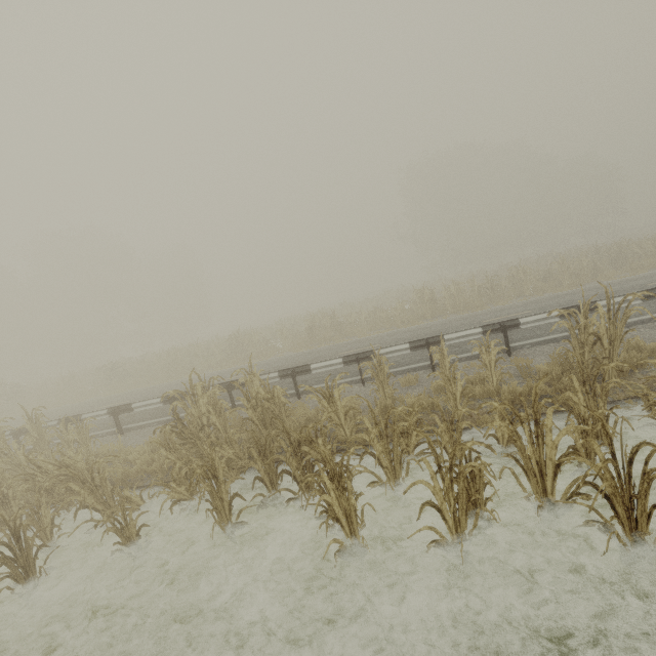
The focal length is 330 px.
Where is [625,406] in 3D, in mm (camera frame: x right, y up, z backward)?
(5202, -1370, -5730)

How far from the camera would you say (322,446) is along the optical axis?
5266 millimetres

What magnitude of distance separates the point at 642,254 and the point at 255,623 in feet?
83.3

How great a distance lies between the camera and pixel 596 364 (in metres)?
6.13

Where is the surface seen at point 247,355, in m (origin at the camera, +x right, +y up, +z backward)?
(-5.21, -1.76, -21.23)

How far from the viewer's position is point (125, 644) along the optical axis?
418 cm

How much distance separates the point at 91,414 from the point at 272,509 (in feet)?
28.7

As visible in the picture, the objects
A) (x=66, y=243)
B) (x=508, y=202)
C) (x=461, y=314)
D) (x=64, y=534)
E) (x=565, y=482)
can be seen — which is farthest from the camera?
(x=508, y=202)

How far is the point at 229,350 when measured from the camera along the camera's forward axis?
21734 mm

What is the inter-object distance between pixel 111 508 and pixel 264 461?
115 inches

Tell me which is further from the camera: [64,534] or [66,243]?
[66,243]

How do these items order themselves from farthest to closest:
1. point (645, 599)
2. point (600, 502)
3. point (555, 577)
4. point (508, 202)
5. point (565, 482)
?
point (508, 202)
point (565, 482)
point (600, 502)
point (555, 577)
point (645, 599)

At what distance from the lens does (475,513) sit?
13.8ft

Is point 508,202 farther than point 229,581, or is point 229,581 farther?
point 508,202

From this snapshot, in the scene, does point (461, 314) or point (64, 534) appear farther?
point (461, 314)

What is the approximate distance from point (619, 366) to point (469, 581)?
16.1ft

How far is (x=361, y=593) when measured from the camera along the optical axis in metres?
4.05

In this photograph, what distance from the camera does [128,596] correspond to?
4.96 metres
